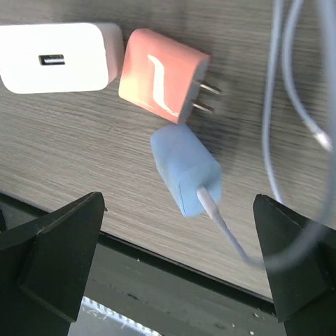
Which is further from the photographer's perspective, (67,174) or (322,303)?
(67,174)

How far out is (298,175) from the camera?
0.561 feet

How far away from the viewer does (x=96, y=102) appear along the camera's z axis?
21.4 cm

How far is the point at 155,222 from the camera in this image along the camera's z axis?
247mm

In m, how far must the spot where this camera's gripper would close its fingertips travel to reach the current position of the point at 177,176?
0.014

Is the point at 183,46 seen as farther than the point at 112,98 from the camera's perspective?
No

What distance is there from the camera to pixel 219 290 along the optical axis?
0.253m

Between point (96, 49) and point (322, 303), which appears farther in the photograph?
point (96, 49)

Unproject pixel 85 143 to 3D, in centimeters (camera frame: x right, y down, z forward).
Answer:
(-7.1, -2.1, 23.9)

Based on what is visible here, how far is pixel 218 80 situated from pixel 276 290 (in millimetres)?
119

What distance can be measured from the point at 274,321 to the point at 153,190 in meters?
0.160

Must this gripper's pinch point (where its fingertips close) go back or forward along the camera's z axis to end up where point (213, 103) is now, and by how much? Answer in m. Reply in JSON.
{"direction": "forward", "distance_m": 0.025}

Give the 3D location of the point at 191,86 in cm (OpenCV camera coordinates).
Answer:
(1.3, -4.5, 15.2)

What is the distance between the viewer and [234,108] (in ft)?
0.557

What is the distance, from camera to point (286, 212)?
0.110 metres

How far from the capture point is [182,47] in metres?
0.145

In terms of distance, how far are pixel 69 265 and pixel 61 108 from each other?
0.160 metres

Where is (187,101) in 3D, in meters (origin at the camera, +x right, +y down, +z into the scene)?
(0.011, -0.039, 0.158)

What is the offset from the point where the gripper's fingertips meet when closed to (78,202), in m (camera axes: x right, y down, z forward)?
(-0.046, -0.002, -0.023)

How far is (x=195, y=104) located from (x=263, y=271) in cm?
14.6

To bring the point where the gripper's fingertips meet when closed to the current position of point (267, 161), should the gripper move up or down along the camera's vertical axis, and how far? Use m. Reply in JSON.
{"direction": "up", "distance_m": 0.022}

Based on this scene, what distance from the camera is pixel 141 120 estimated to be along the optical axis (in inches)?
8.01

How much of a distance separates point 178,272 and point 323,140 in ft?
0.590

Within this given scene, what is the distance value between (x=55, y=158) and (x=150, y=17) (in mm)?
159

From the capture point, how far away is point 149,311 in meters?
0.311

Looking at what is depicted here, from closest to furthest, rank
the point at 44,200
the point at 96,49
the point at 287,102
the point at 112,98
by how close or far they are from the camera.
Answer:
1. the point at 96,49
2. the point at 287,102
3. the point at 112,98
4. the point at 44,200

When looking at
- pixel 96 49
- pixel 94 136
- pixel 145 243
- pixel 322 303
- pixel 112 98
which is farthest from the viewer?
pixel 145 243
